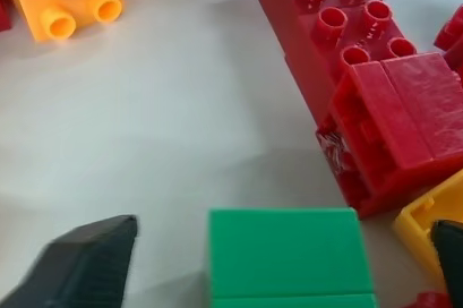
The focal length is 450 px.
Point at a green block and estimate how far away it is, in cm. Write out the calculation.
Position in the image: (267, 253)
Endpoints: (211, 253), (364, 252)
Apparent size = sqrt((364 - 211)**2 + (253 - 252)**2) = 153 px
Actual size ~ 3.2 cm
Depth = focal length * actual size / apparent size = 450 * 3.2 / 153 = 9.4 cm
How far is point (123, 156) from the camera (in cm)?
12.8
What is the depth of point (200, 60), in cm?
14.7
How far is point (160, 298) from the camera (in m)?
0.110
